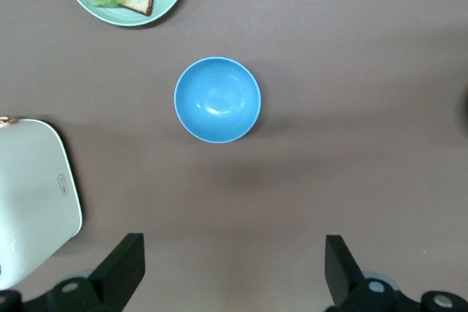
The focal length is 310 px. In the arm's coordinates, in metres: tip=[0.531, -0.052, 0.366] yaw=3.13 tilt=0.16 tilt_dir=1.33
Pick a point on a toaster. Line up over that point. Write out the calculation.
Toaster: pixel (41, 217)
Going straight down, the gripper lands at: (256, 114)
Gap right in the picture ≈ -0.328 m
Gap up in the picture ≈ -0.144 m
Picture right, in the arm's axes = (cos(yaw), sin(yaw)) = (cos(3.13), sin(3.13)) = (-1.000, 0.012)
Picture up, in the arm's axes = (-sin(yaw), cos(yaw)) = (-0.012, -1.000)
Move = gap right × picture right + gap up × picture up = -0.328 × (-1.000, 0.012) + (-0.144) × (-0.012, -1.000) = (0.330, 0.140) m
New position = tip + move = (0.531, -0.052) + (0.330, 0.140) = (0.861, 0.088) m
Length of the move = √(0.330² + 0.140²) = 0.358 m
Lined up to begin with (within 0.02 m)? 0.358 ≥ 0.02, so no
